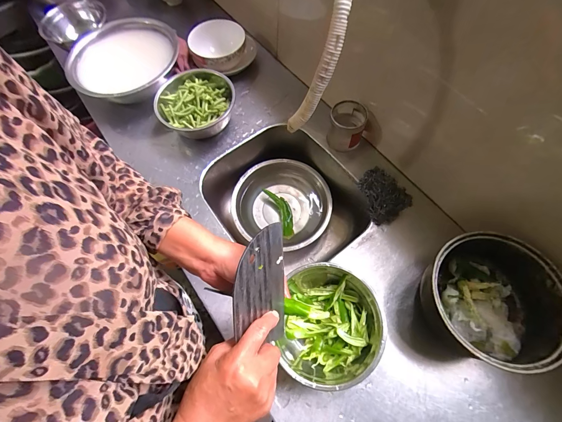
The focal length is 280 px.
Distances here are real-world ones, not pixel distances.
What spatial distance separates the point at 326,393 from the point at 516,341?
1.094 feet

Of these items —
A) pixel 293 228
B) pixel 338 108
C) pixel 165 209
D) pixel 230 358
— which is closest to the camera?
pixel 230 358

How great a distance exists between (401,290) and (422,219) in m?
0.17

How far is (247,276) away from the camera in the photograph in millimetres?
320

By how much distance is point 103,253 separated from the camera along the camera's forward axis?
0.680ft

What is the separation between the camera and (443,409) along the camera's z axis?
0.48 metres

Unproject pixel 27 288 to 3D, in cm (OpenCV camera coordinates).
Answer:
(-14.9, 4.6, 16.5)

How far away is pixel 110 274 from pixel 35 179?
81 millimetres

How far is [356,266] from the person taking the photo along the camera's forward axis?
57.7 centimetres

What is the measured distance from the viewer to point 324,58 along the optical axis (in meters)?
0.39

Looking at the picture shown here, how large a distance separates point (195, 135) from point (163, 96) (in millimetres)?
122

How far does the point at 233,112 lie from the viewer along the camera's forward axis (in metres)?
0.76

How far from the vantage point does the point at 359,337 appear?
48.3 cm

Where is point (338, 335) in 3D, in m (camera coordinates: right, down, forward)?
(0.098, 0.214, 0.481)

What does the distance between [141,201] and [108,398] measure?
0.755 ft

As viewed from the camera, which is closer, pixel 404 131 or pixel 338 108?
pixel 338 108

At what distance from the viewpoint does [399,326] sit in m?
0.53

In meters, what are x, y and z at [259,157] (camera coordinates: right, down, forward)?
(-0.063, -0.154, 0.807)

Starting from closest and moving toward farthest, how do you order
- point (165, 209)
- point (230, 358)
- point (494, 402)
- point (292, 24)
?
point (230, 358)
point (165, 209)
point (494, 402)
point (292, 24)

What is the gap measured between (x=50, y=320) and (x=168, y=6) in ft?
3.89

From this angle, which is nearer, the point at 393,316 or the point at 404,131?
the point at 393,316

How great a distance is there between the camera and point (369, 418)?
0.47 metres

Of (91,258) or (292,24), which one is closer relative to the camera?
(91,258)
